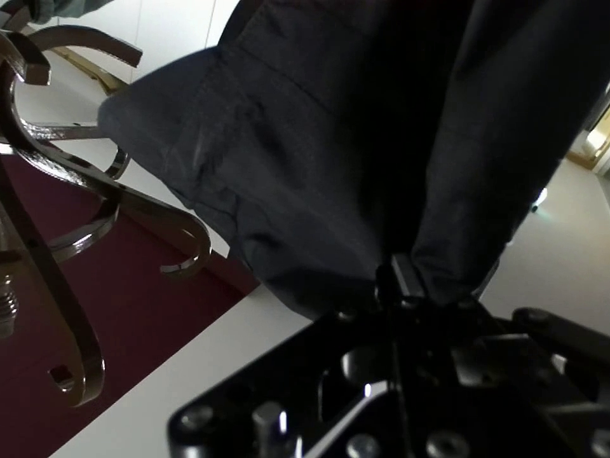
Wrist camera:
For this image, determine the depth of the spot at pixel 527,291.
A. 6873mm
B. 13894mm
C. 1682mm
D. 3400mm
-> D
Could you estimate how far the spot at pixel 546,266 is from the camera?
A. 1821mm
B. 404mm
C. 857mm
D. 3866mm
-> D
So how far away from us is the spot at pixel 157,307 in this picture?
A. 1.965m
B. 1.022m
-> A
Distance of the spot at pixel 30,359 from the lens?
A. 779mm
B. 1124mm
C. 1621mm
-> C
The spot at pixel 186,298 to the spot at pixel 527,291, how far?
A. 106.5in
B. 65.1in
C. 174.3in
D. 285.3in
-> A
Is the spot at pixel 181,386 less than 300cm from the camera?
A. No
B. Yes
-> B
